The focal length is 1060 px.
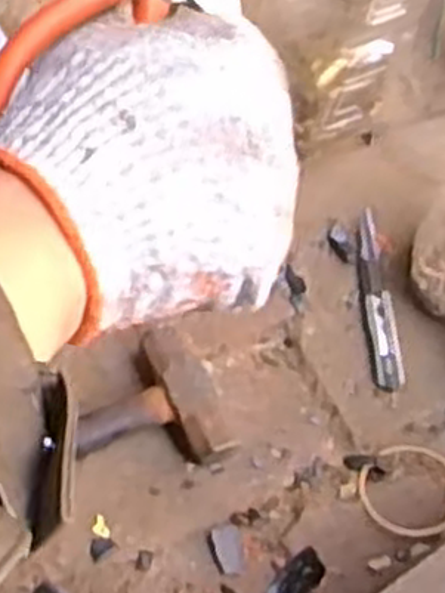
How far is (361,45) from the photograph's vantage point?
754mm

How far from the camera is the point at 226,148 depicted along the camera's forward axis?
1.013ft

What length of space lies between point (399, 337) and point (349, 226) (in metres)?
0.096

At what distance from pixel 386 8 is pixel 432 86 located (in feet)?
0.640

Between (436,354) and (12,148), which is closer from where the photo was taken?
(12,148)

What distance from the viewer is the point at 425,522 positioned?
724mm

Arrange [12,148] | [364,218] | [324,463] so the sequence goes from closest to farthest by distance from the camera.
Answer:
[12,148], [324,463], [364,218]

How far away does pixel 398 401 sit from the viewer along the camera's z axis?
0.773 meters

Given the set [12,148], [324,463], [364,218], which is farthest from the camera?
[364,218]

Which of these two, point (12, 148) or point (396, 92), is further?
point (396, 92)

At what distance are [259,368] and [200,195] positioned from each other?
0.473 meters

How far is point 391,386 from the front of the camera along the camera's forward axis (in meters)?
0.773

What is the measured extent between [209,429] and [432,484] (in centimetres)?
16.4

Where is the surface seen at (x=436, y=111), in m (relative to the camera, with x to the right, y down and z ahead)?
(0.174, -0.150, 0.899)

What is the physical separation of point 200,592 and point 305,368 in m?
0.182

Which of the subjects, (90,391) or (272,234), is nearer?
(272,234)

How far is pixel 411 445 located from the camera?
0.759 m

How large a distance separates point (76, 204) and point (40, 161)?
0.016m

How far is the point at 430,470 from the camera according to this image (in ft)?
2.457

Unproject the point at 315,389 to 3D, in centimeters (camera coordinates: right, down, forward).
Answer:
(6.6, 6.7, 76.9)

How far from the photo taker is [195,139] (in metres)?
0.305

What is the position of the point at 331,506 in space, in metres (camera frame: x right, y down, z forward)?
(0.074, 0.143, 0.728)

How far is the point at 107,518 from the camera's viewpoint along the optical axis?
0.699 m
